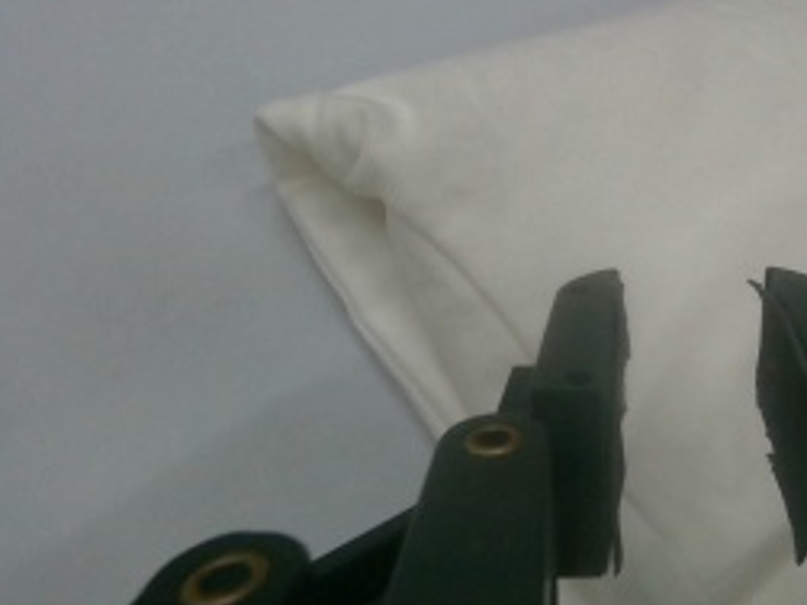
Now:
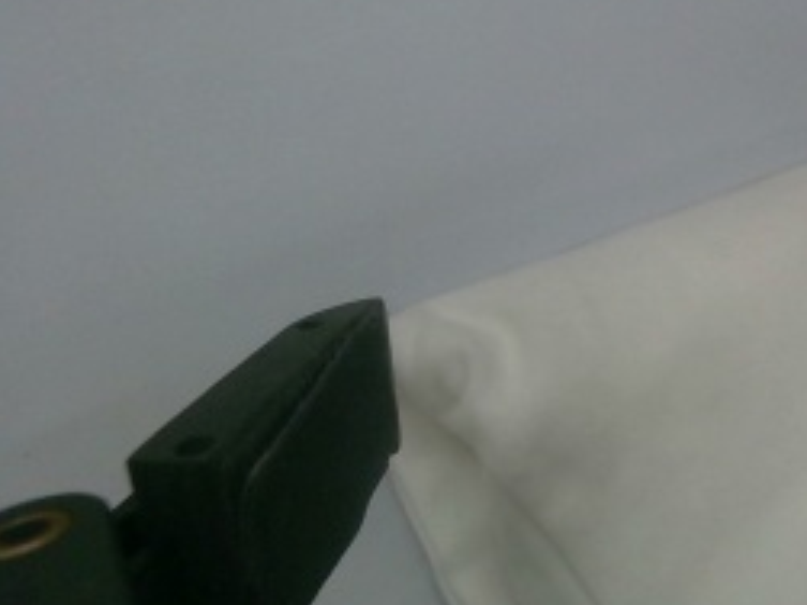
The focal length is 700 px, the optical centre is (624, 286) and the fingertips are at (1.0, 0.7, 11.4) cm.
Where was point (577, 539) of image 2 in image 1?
[472, 253]
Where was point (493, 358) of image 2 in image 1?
[390, 118]
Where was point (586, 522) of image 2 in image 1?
[480, 241]
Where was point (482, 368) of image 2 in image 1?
[379, 122]
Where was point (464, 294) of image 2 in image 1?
[364, 78]
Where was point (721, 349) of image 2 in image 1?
[604, 115]
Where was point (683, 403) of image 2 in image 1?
[570, 157]
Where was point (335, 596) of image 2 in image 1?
[256, 331]
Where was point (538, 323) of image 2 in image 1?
[432, 91]
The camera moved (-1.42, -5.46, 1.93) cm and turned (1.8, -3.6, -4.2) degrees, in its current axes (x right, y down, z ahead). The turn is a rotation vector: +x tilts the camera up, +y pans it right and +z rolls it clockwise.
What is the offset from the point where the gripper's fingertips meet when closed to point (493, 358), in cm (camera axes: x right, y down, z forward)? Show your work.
In image 1: (390, 118)
Lens distortion: small
With the camera's turn undone = (390, 118) rotated by (-1.8, 3.6, 4.2) degrees = (451, 129)
Parallax in y = 129 - 358 = -229 px
Pixels from centre = 129 - 286 = -157 px
Depth = (focal length · move down - pixels from centre · move ahead) / parallax = (700 · (-5.46) - (-157) · 1.93) / (-229) = (-3822 - (-303.01)) / (-229) = -3518.99 / (-229) = 15.4 cm
Right of the camera = (x - centre x) · depth / focal length = (493 - 624) · 15.4 / 700 = -2.9 cm
Down from the camera = (y - centre y) · depth / focal length = (358 - 286) · 15.4 / 700 = 1.6 cm
From the fingertips = (right, down, depth) - fingertips = (-2.9, 1.6, 15.4) - (1.0, 0.7, 11.4) = (-3.9, 0.9, 4.0) cm
If I closed now, would that point be between the fingertips? no
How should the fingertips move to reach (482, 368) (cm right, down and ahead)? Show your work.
In image 1: (379, 122)
Lens distortion: small
With the camera's turn undone = (379, 122) rotated by (-1.8, 3.6, 4.2) degrees = (440, 132)
Parallax in y = 132 - 368 = -236 px
Pixels from centre = 132 - 286 = -154 px
Depth = (focal length · move down - pixels from centre · move ahead) / parallax = (700 · (-5.46) - (-154) · 1.93) / (-236) = (-3822 - (-297.22)) / (-236) = -3524.78 / (-236) = 14.9 cm
Right of the camera = (x - centre x) · depth / focal length = (482 - 624) · 14.9 / 700 = -3.0 cm
Down from the camera = (y - centre y) · depth / focal length = (368 - 286) · 14.9 / 700 = 1.7 cm
From the fingertips = (right, down, depth) - fingertips = (-3.0, 1.7, 14.9) - (1.0, 0.7, 11.4) = (-4.0, 1.0, 3.5) cm
If I closed now, would that point be between the fingertips? no
